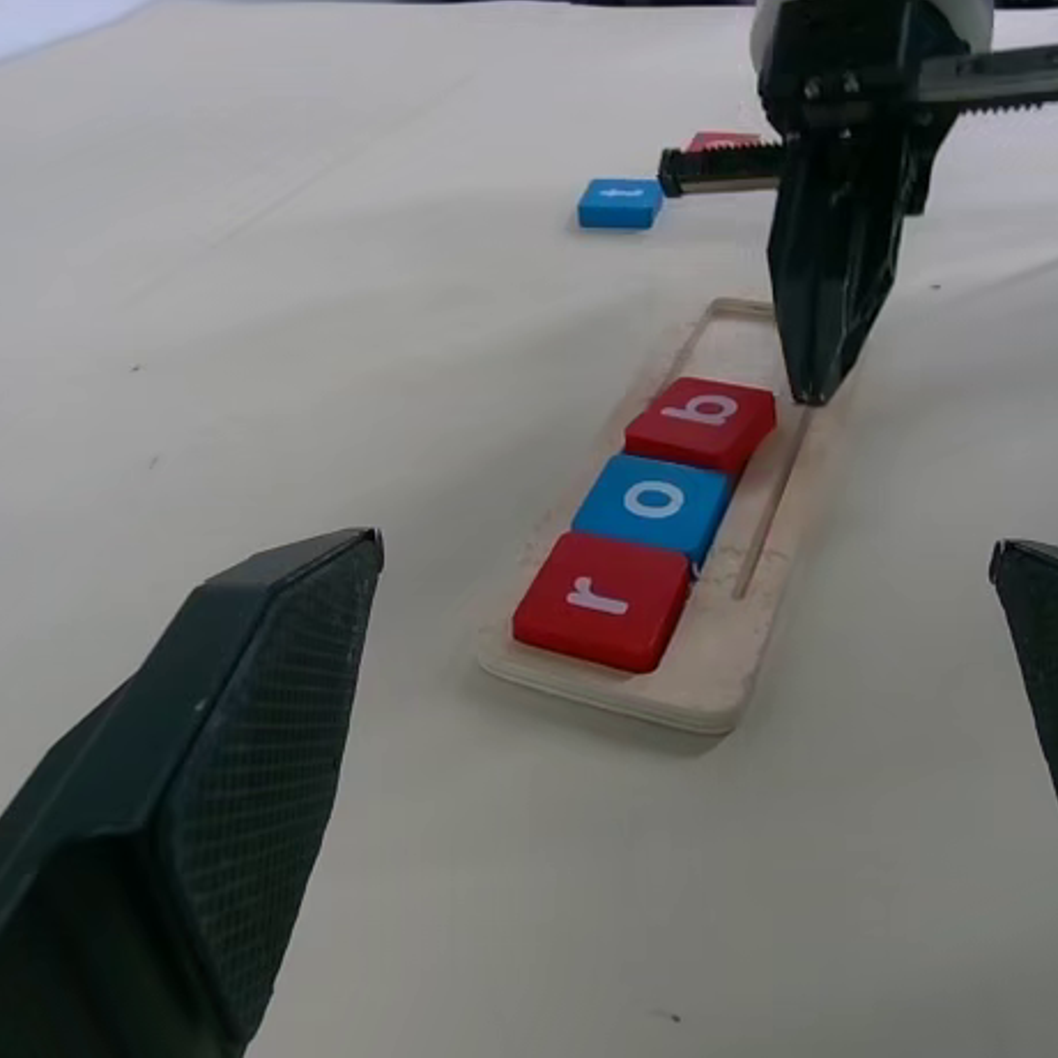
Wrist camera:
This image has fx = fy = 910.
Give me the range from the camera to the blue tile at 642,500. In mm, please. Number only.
199
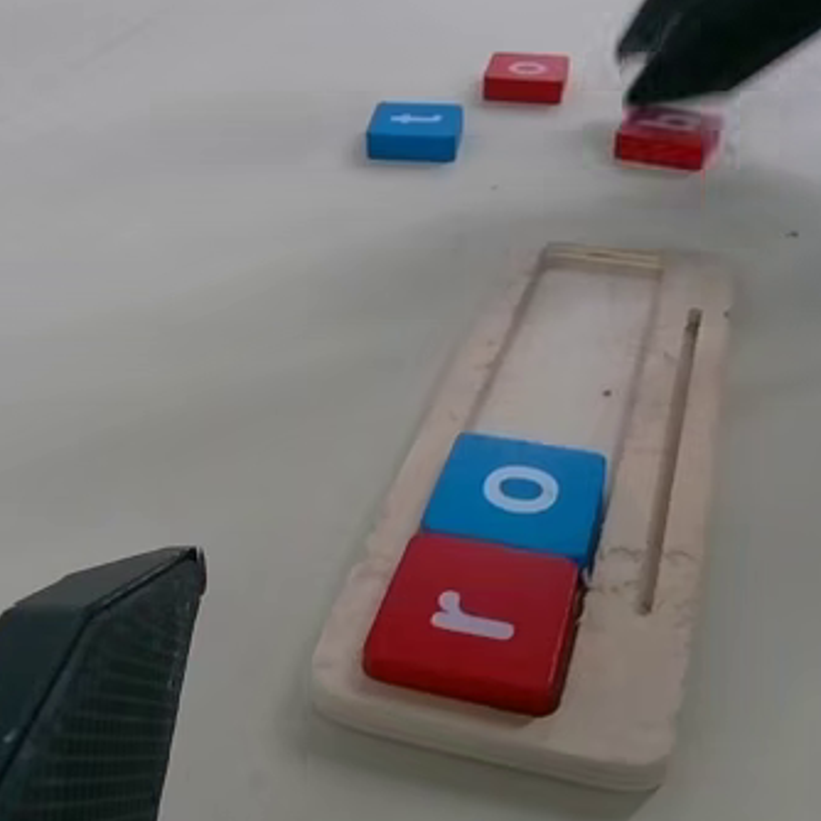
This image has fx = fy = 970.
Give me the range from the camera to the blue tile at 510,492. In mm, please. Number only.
168
